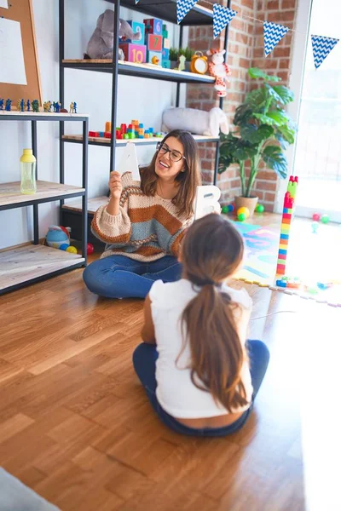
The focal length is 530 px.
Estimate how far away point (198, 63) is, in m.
3.57
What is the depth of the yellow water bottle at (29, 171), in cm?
252.5
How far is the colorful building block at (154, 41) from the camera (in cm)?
312.7
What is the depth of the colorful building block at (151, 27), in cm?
319.5
